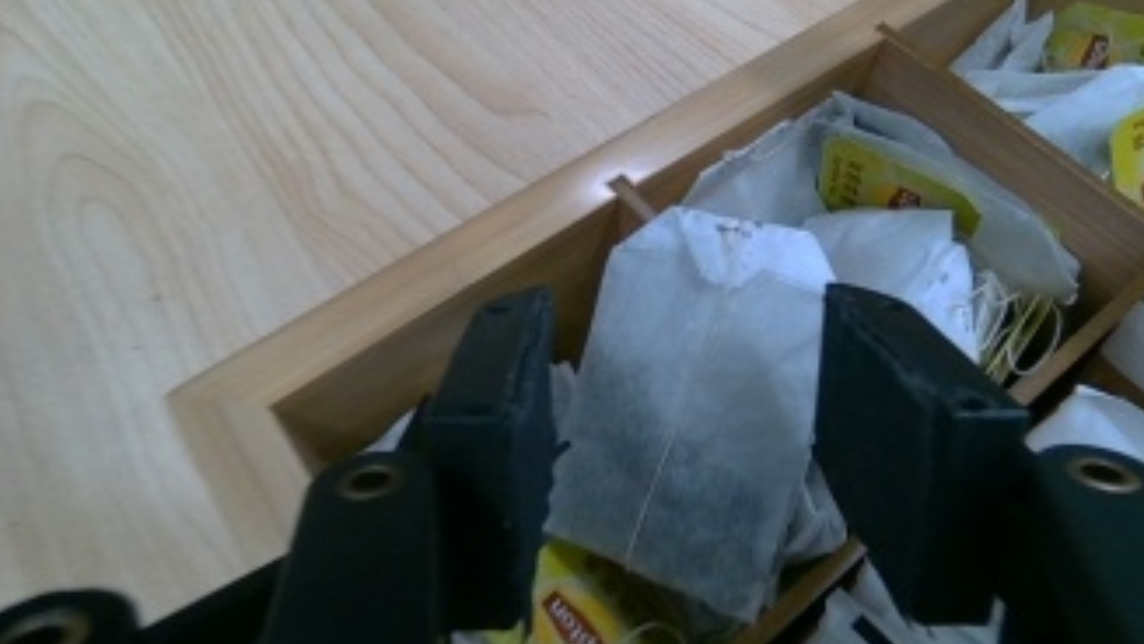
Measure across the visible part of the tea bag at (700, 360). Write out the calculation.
True size ≈ 5.4 cm
Opposite edges: (655, 577), (730, 218)
Size in the image = √((730 − 655)² + (577 − 218)²) = 367 px
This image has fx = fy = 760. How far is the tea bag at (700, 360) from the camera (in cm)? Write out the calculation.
Distance = focal length × true size ÷ size in the image = 760 × 5.4 ÷ 367 = 11.2 cm
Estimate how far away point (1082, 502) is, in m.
0.06
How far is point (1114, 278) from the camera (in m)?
0.14
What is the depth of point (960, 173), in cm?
13.8
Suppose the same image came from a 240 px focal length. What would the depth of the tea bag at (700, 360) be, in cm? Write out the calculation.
Distance = focal length × true size ÷ size in the image = 240 × 5.4 ÷ 367 = 3.5 cm
